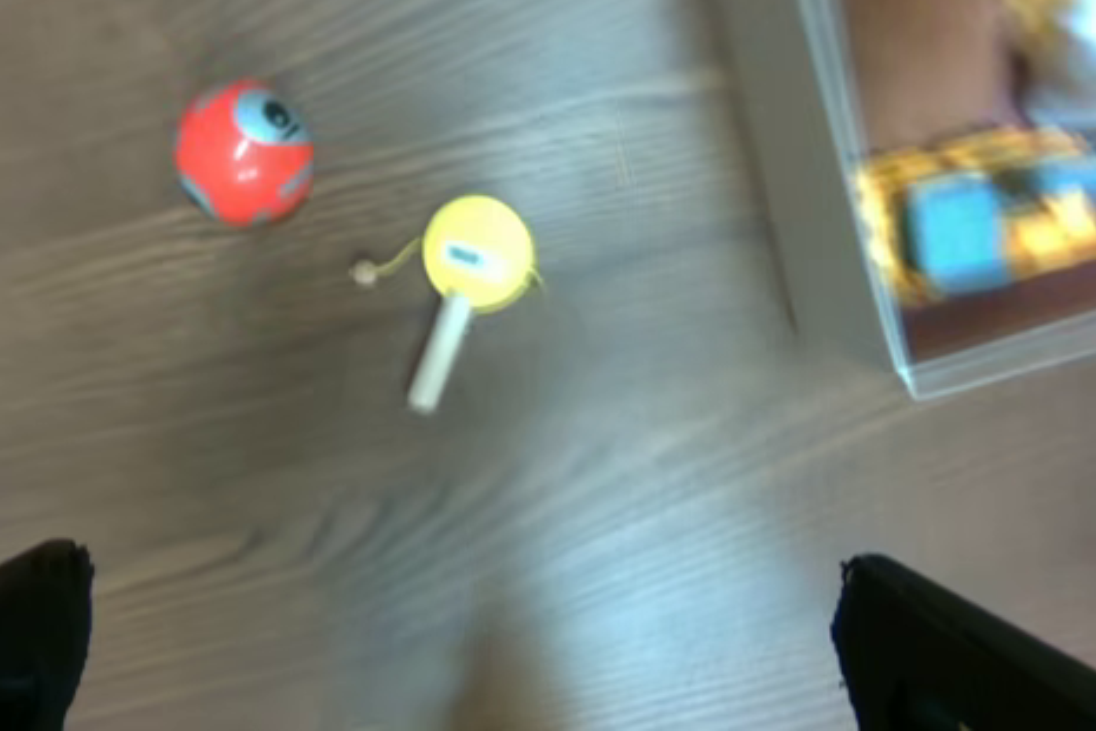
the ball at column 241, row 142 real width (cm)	6
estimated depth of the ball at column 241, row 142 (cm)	30
